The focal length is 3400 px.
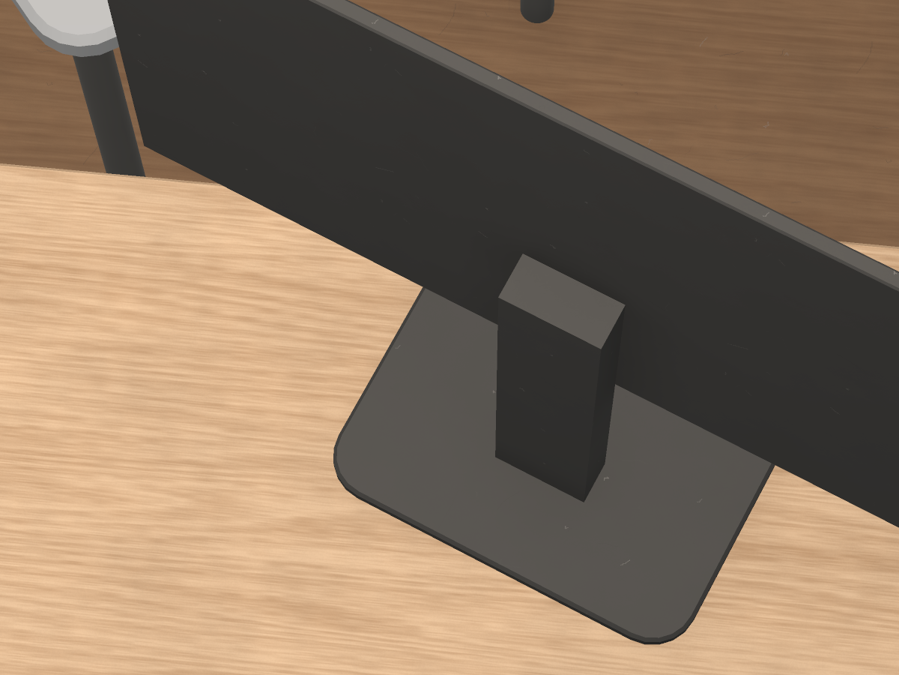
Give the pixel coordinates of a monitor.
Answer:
(573, 304)

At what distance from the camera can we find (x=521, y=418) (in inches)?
70.07

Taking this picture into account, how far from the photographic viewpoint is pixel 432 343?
1.893 m

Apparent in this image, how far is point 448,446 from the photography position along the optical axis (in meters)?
1.874

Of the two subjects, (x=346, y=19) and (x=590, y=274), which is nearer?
(x=346, y=19)

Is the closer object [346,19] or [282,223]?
[346,19]

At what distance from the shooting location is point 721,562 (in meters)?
1.854

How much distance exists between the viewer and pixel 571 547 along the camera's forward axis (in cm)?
185.6

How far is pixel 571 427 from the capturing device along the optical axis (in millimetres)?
1747

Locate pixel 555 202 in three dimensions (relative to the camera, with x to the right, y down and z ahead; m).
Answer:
(0.048, -0.061, 1.541)

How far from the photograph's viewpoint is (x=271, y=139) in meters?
1.664

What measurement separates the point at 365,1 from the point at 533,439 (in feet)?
3.485

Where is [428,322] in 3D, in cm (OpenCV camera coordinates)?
(-1.2, -0.8, 189.7)

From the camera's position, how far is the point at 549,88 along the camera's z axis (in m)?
2.780

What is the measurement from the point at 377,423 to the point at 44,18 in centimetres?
55.1

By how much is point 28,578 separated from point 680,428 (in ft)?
1.206

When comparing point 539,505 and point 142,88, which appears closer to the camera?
point 142,88

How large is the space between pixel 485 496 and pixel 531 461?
0.127 feet
